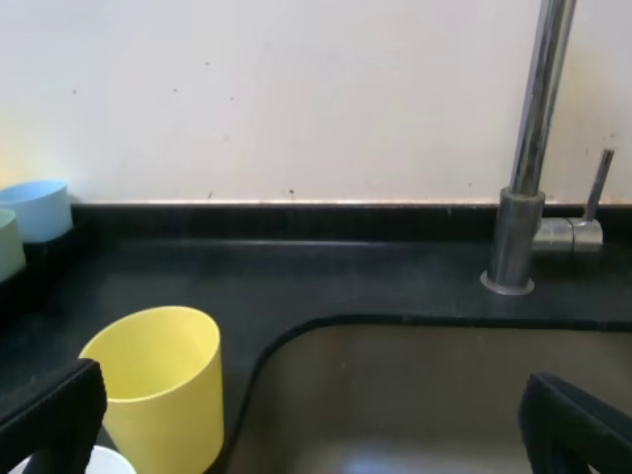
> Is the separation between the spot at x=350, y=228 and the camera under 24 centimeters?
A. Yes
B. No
B
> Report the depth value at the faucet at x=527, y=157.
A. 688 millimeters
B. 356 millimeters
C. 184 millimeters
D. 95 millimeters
B
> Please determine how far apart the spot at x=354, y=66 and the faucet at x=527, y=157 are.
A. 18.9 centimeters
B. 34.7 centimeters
A
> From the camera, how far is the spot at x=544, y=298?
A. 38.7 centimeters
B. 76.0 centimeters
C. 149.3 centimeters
A
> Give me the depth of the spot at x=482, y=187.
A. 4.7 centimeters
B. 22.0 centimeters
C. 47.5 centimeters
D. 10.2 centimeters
C
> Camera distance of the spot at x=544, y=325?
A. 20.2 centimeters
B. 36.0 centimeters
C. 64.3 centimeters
B
